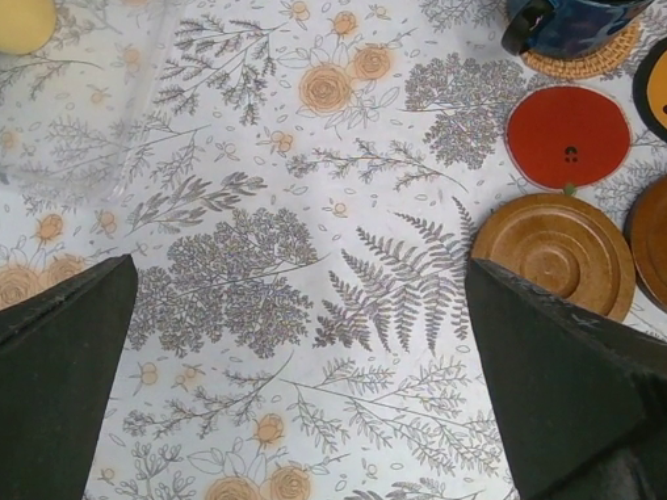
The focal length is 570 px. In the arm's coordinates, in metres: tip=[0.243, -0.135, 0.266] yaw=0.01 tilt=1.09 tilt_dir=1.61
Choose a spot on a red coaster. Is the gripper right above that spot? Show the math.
Red coaster: pixel (569, 127)
Spot straight below the gripper: (328, 305)
Offset right in the image ≈ 0.176 m
Offset up in the image ≈ 0.125 m
Image right, in the arm's axes = (cos(yaw), sin(yaw)) = (cos(0.01), sin(0.01)) = (1.000, 0.010)
Image up, in the arm's axes = (-sin(yaw), cos(yaw)) = (-0.010, 1.000)
Move = offset right * image right + offset up * image up = 0.176 * (1.000, 0.010) + 0.125 * (-0.010, 1.000) = (0.175, 0.127) m
Target = tip + move = (0.243, -0.135) + (0.175, 0.127) = (0.418, -0.008) m
Distance to move = sqrt(0.175^2 + 0.127^2) = 0.216 m
Lined up (within 0.02 m)? 0.216 >= 0.02, so no
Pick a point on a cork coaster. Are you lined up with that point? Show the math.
Cork coaster: pixel (608, 57)
Spot straight below the gripper: (328, 305)
Offset right in the image ≈ 0.208 m
Offset up in the image ≈ 0.178 m
Image right, in the arm's axes = (cos(yaw), sin(yaw)) = (cos(0.01), sin(0.01)) = (1.000, 0.010)
Image up, in the arm's axes = (-sin(yaw), cos(yaw)) = (-0.010, 1.000)
Move = offset right * image right + offset up * image up = 0.208 * (1.000, 0.010) + 0.178 * (-0.010, 1.000) = (0.206, 0.180) m
Target = tip + move = (0.243, -0.135) + (0.206, 0.180) = (0.449, 0.045) m
Distance to move = sqrt(0.206^2 + 0.180^2) = 0.274 m
Lined up (within 0.02 m)? 0.274 >= 0.02, so no
